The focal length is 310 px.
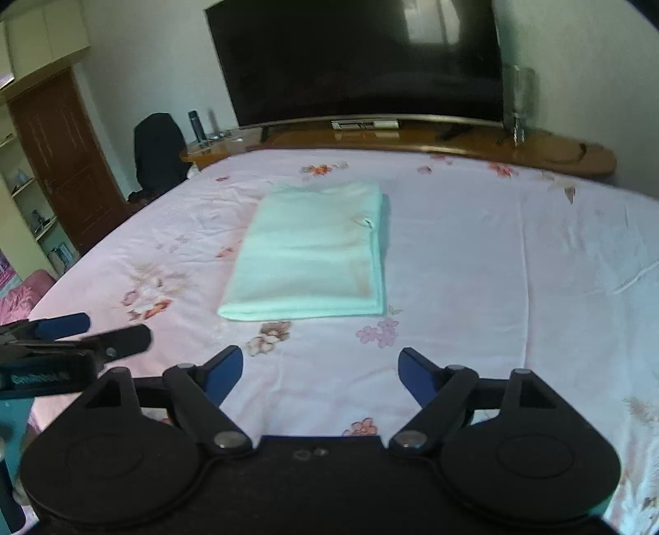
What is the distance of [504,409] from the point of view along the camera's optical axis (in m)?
0.063

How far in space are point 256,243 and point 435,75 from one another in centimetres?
88.2

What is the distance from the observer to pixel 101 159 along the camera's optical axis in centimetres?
240.7

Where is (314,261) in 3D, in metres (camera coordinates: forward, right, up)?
(0.377, -0.012, 0.026)

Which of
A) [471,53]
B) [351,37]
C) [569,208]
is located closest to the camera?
[569,208]

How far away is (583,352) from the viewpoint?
0.222 meters

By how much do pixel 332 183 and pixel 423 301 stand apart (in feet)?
1.116

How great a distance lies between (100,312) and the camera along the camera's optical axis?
1.356ft

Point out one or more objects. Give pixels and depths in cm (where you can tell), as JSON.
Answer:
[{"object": "brown door", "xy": [62, 156]}, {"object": "dark chair", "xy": [159, 152], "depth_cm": 190.2}, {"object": "long wooden console", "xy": [412, 136], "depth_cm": 97.0}]

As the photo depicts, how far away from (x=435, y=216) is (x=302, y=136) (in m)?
0.955

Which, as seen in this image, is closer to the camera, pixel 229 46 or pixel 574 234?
pixel 574 234

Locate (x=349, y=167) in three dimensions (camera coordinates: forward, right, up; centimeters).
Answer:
(61.6, 5.5, 24.3)

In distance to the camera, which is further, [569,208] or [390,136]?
[390,136]

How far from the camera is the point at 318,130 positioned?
1.211m

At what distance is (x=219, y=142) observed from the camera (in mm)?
1462

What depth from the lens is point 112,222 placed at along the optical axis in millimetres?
2718

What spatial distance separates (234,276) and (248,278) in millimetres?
21

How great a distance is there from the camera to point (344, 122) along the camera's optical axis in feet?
3.614
